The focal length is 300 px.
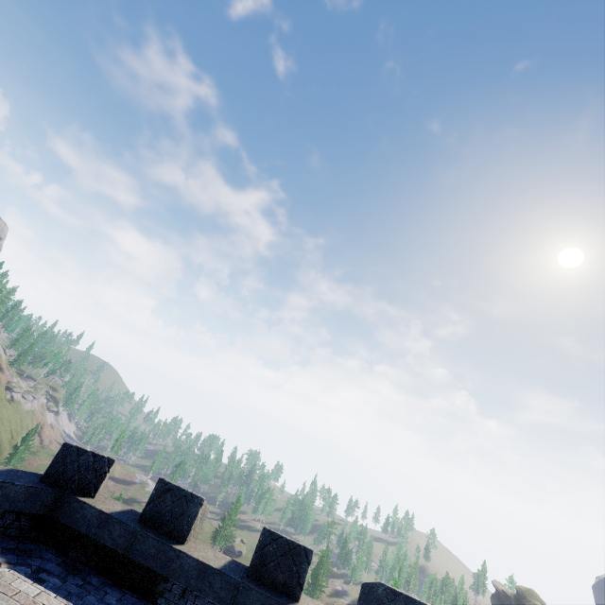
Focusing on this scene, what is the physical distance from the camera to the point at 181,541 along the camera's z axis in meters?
7.41

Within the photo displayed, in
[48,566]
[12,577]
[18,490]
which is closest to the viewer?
[12,577]

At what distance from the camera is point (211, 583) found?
6.85m

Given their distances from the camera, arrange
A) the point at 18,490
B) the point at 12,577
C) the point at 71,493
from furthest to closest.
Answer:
1. the point at 71,493
2. the point at 18,490
3. the point at 12,577

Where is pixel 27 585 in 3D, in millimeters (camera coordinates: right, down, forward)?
(-3986, 4109, 4391)

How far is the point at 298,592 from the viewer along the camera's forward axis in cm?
705

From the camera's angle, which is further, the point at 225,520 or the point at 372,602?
the point at 225,520

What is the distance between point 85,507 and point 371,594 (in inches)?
287

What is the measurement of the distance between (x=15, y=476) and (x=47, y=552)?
74.4 inches

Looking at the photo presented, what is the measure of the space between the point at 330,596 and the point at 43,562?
104 metres

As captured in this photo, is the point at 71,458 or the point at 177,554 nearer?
the point at 177,554

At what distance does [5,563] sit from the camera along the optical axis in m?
6.11

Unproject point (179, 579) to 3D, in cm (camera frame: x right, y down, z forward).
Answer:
(-280, 628, 688)

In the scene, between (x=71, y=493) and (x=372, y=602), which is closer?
(x=372, y=602)

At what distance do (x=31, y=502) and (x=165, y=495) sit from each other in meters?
2.96

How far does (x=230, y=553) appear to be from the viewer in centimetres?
7919

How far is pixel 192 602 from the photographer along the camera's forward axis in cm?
672

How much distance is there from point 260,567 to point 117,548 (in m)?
3.37

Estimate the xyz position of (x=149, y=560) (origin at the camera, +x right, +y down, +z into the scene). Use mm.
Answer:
(-3537, 5968, 7008)

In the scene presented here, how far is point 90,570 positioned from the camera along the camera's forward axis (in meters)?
6.89

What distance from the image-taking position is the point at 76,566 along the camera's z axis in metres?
6.87

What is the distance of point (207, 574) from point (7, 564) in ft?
13.1

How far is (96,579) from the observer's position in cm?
672
